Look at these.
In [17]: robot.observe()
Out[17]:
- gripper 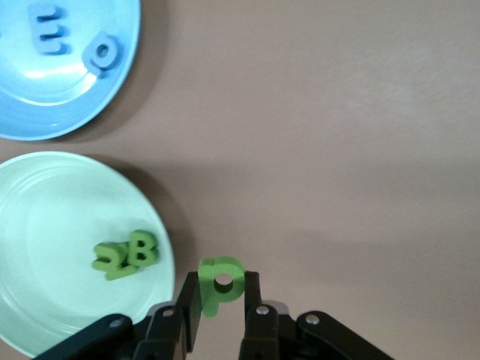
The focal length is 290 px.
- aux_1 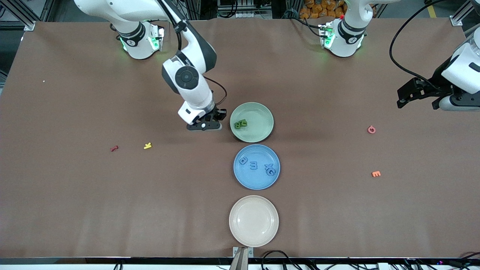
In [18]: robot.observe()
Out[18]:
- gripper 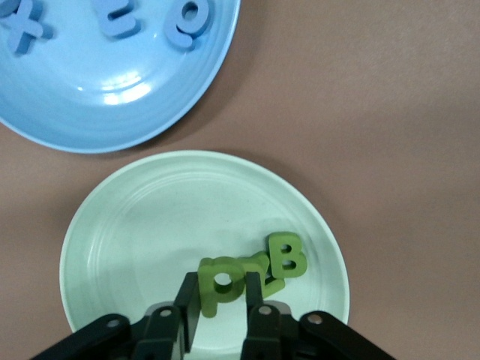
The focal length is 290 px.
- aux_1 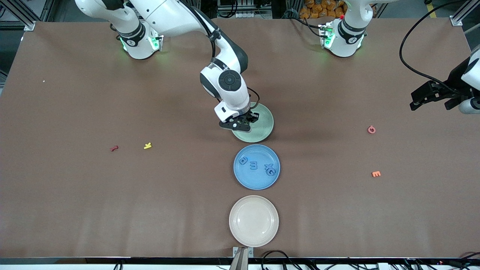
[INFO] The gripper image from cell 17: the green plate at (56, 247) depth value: 0.272 m
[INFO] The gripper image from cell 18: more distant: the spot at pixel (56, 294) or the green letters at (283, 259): The spot at pixel (56, 294)
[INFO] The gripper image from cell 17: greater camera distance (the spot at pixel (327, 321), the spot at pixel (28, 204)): The spot at pixel (28, 204)
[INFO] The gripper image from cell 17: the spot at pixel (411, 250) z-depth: 0.247 m
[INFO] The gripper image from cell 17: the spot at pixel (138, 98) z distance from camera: 0.248 m
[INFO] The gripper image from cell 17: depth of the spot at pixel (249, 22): 0.231 m
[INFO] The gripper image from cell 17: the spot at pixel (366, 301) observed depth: 0.258 m
